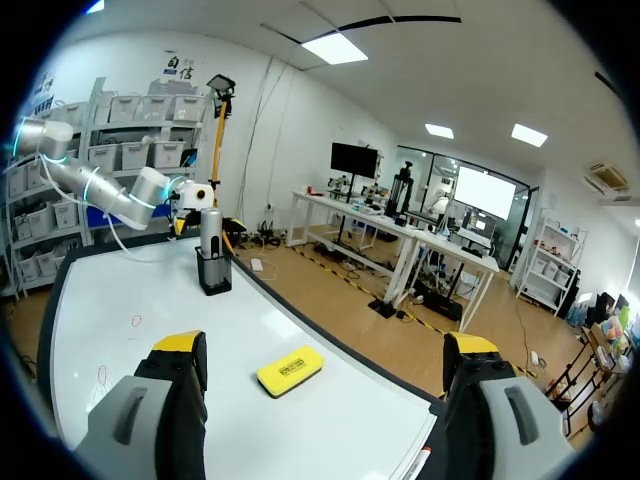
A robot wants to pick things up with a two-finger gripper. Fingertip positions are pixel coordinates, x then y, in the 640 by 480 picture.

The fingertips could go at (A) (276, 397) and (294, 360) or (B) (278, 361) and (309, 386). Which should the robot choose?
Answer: B

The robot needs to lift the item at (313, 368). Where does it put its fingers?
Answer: [[288, 350], [323, 383]]

